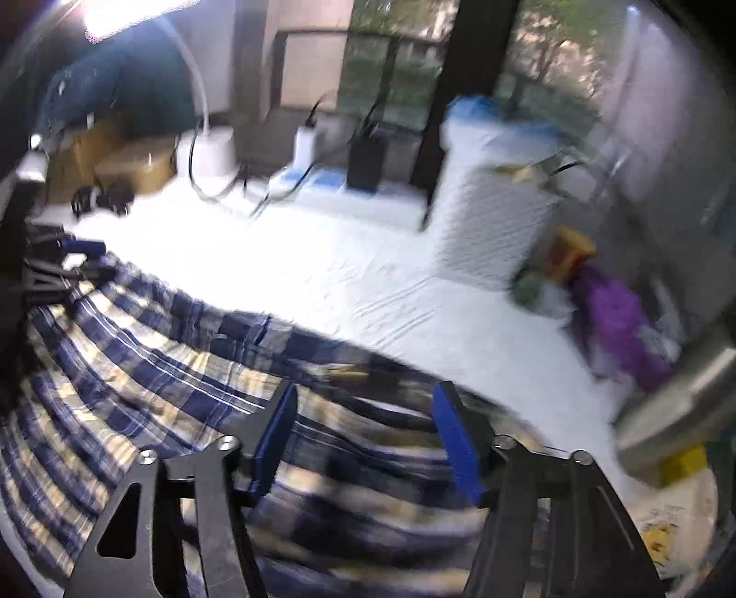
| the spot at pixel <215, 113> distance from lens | 10.9 in. |
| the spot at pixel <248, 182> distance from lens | 13.5 in. |
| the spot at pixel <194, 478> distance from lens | 2.4 in. |
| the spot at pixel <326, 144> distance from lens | 11.9 in. |
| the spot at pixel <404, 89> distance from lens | 10.6 in. |
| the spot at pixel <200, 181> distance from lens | 12.2 in. |
